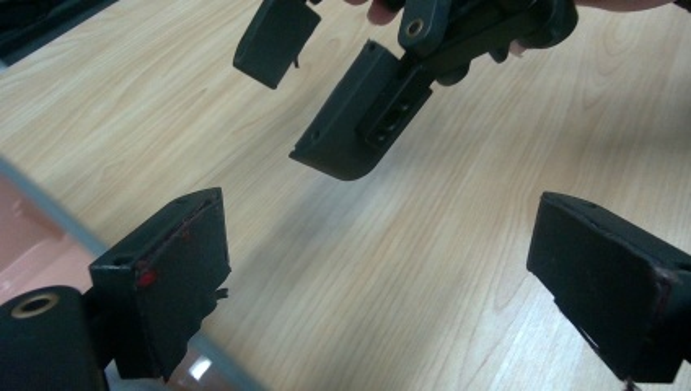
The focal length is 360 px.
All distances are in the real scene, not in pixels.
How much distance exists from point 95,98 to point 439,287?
1.082 feet

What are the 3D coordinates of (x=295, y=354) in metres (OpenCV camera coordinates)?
(-0.028, 0.088, 0.196)

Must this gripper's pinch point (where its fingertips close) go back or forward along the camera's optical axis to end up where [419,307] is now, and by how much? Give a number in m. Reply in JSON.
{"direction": "forward", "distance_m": 0.093}

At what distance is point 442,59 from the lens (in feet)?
0.296

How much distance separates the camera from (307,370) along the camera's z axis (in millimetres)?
192

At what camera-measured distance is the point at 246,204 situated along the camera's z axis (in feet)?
0.815

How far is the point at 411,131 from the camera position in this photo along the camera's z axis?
0.276 m

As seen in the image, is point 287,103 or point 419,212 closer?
point 419,212

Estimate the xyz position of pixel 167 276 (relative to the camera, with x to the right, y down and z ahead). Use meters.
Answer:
(-0.035, 0.016, 0.069)

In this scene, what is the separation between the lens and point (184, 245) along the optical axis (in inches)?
2.96

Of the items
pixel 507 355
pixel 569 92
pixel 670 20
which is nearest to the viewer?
pixel 507 355

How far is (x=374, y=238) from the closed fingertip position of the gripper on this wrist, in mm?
119

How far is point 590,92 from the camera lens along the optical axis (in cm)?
28.9

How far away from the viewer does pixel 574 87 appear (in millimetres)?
293

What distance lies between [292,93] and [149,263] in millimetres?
260

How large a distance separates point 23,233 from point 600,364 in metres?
0.350

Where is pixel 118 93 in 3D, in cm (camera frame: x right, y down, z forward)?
(-20.4, -9.2, 31.5)

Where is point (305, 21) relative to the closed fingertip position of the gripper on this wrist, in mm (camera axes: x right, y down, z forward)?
(-28, -88, 50)

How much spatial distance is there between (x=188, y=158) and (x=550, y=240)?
0.840 ft

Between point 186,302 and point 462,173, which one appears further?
point 462,173

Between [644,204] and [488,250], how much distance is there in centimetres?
11.4

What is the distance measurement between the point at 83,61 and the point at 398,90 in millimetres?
379

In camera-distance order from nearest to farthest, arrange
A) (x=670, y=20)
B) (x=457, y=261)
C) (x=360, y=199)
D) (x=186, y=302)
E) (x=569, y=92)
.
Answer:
1. (x=186, y=302)
2. (x=457, y=261)
3. (x=360, y=199)
4. (x=569, y=92)
5. (x=670, y=20)

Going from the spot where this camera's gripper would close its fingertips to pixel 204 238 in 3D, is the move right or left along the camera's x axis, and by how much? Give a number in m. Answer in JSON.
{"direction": "left", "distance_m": 0.043}

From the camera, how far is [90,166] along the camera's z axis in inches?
10.74

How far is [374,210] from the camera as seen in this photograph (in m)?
0.241

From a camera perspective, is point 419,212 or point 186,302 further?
point 419,212
